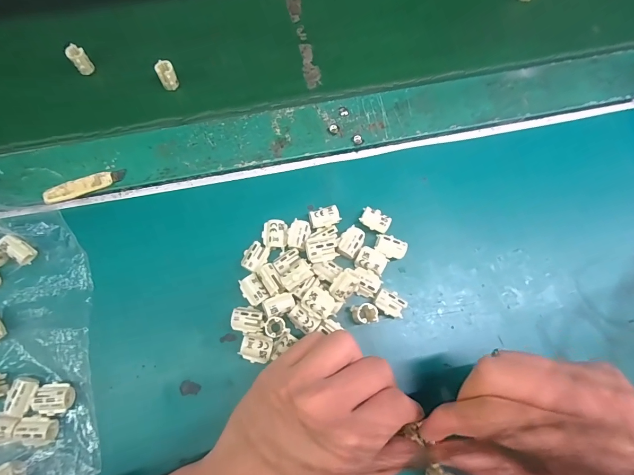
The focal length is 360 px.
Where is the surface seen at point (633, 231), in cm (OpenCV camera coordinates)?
(26.0, -0.5, 31.5)

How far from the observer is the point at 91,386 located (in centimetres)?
23.2

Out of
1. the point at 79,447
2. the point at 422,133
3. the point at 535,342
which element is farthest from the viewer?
the point at 422,133

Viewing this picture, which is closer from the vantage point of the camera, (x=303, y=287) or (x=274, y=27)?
(x=303, y=287)

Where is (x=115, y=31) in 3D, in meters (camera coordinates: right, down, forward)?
(-0.179, -0.184, 0.305)

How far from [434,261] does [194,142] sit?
218 millimetres

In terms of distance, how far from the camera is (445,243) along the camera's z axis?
0.961 feet

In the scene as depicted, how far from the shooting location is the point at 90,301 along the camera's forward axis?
243 millimetres

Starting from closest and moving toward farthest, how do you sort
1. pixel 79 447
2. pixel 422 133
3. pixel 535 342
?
1. pixel 79 447
2. pixel 535 342
3. pixel 422 133

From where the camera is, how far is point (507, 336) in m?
0.277

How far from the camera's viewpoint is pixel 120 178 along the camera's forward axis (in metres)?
0.275

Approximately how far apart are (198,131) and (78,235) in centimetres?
12.4

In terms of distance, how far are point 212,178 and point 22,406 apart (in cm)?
20.3

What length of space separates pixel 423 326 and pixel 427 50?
27.8 centimetres

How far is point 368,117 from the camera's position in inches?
12.28

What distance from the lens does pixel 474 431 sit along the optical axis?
19.6 centimetres

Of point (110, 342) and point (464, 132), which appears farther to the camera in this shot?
point (464, 132)

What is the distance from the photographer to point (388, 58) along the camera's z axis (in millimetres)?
365

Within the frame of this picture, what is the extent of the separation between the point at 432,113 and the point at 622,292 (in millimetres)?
207

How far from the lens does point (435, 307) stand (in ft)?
0.913

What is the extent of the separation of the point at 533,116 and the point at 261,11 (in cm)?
26.4

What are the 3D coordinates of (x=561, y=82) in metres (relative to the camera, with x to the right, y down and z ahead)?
(0.217, -0.139, 0.337)

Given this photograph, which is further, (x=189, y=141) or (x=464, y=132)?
(x=464, y=132)
